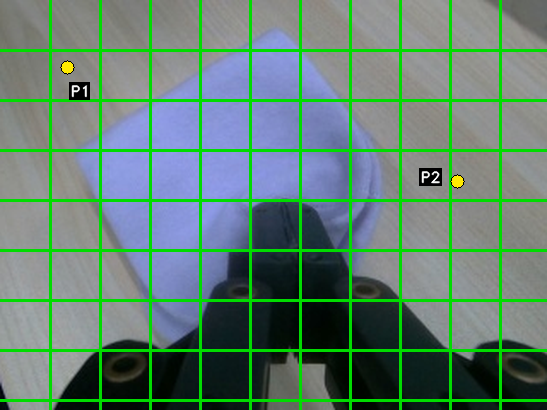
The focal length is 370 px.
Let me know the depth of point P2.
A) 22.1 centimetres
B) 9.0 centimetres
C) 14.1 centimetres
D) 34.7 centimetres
C
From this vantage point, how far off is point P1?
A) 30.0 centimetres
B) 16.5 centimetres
B
